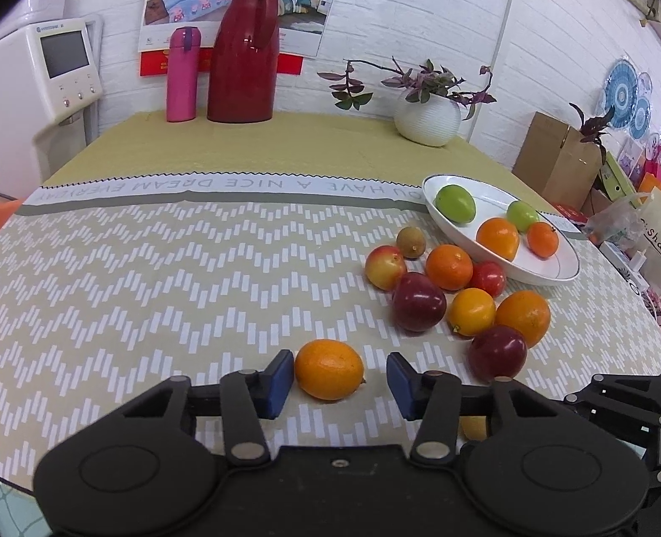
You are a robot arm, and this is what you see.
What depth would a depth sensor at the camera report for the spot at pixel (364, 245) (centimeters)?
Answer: 26.7
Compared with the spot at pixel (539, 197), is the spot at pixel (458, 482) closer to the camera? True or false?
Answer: true
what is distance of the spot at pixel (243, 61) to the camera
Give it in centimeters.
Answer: 46.3
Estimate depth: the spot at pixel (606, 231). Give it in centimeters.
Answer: 60.9
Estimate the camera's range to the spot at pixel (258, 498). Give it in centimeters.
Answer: 4.5
